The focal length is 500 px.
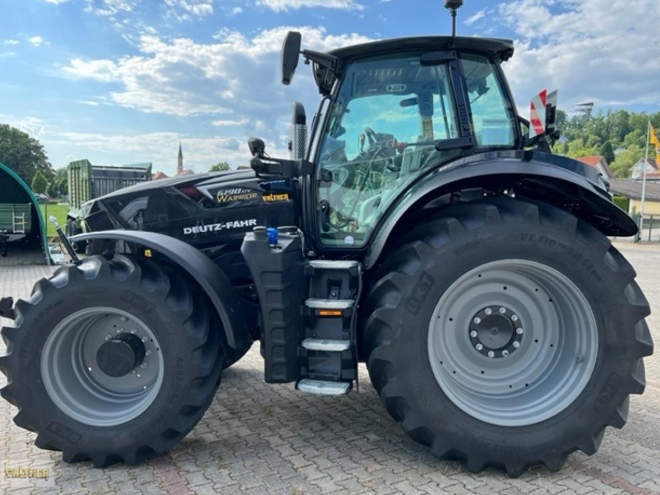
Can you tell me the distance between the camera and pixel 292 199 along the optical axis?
150 inches

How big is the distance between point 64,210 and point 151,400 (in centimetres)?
4241

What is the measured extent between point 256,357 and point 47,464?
2672mm

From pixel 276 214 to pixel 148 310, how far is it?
1199 millimetres

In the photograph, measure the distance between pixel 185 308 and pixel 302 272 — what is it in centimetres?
78

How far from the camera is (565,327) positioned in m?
3.28

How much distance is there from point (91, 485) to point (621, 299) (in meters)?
3.30

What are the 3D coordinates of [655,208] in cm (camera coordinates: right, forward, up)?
(3206, 4989, 380)

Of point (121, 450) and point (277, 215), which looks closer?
point (121, 450)

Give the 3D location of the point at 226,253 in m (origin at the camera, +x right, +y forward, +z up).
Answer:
(-0.80, 3.90, -0.04)

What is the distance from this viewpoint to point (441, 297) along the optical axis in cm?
303

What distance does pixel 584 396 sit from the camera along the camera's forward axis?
306 cm

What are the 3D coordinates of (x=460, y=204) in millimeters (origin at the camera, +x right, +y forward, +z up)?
(854, 3302, 281)

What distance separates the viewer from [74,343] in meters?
3.35

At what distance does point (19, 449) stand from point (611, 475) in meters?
3.80

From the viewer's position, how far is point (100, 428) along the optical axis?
3124 millimetres

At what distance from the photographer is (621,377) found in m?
3.00

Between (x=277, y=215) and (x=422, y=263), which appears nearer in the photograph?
(x=422, y=263)

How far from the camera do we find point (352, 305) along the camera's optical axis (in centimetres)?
322

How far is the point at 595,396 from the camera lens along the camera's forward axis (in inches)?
119

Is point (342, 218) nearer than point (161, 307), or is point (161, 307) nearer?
point (161, 307)
